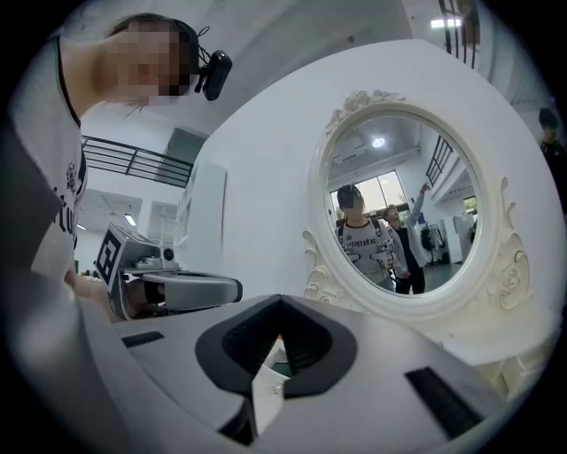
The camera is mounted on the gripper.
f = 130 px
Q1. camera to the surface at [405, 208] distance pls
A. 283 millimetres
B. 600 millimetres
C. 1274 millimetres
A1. A

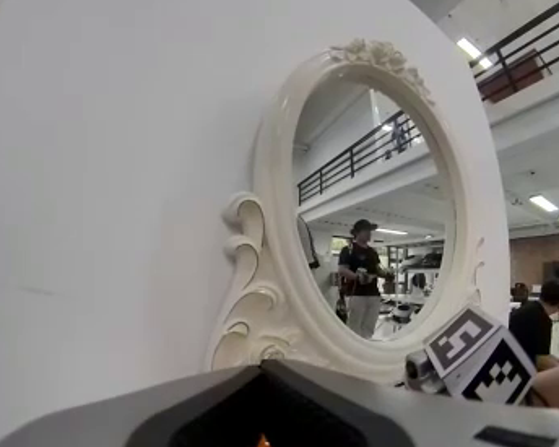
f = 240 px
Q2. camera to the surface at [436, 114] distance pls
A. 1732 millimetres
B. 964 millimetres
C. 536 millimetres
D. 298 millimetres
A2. C

